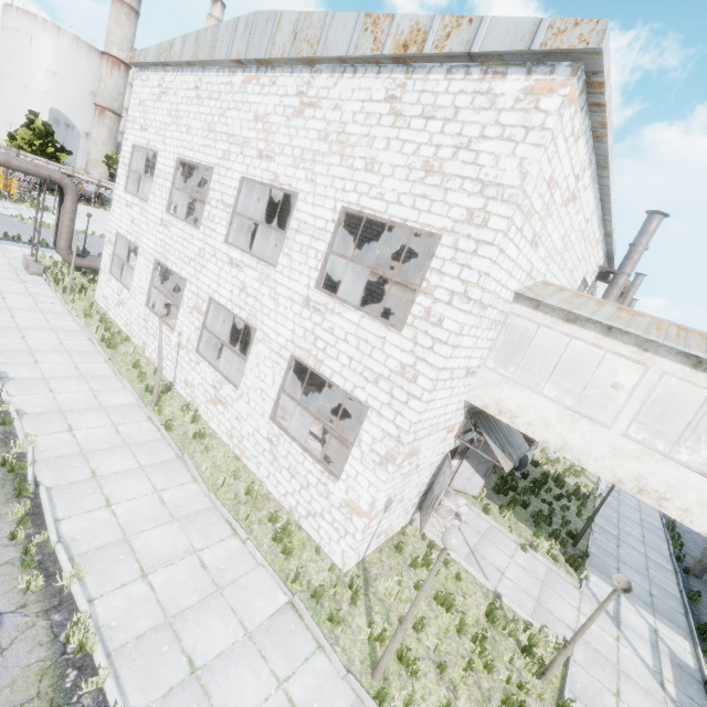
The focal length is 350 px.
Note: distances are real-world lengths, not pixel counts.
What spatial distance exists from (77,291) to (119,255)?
263 cm

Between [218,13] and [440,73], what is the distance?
6604 centimetres

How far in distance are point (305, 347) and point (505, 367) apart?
698cm

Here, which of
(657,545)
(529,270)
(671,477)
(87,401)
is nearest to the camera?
(671,477)

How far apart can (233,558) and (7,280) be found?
18350 millimetres

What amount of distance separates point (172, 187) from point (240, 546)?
512 inches

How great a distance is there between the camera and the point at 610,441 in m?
7.50

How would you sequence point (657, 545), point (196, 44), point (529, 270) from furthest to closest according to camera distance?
point (657, 545) → point (196, 44) → point (529, 270)

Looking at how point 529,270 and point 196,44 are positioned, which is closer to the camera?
point 529,270

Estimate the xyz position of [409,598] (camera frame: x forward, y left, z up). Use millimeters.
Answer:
(8453, -1334, -5851)

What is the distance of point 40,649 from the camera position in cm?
527

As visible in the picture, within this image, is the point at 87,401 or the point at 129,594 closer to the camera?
the point at 129,594

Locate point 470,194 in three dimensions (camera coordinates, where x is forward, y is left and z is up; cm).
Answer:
(672, -222, 301)

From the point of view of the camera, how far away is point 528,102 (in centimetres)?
612

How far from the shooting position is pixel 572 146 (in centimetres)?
698

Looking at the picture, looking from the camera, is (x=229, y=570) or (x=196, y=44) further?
(x=196, y=44)

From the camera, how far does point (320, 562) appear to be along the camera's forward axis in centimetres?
847

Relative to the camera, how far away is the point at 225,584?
715 cm

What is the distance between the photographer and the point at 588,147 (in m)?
7.69

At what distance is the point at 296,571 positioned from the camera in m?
7.57

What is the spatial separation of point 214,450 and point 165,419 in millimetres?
2066

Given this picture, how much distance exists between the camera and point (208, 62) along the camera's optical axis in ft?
39.1

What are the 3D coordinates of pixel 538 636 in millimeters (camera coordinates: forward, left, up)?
(8461, -4429, -6782)
